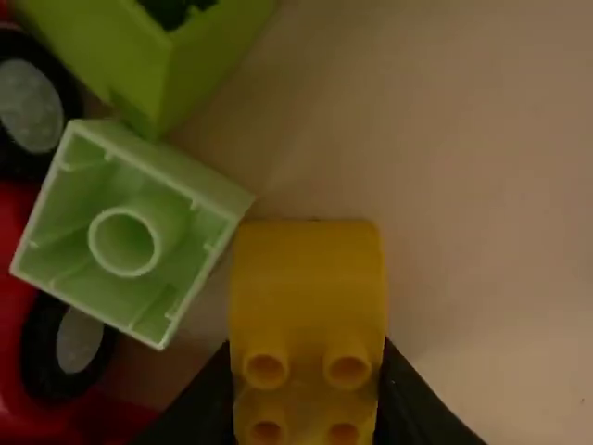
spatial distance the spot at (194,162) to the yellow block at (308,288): 0.037 meters.
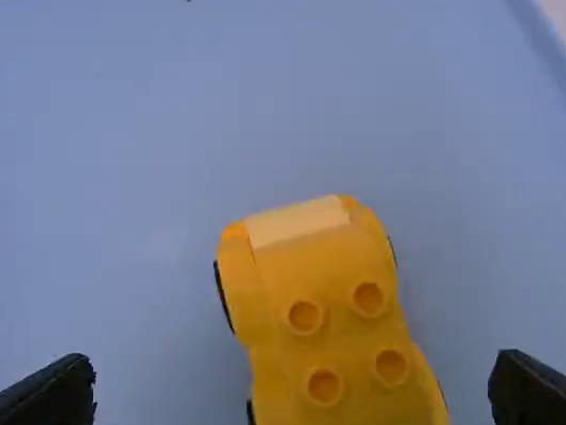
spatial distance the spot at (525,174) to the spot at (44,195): 0.204 meters.
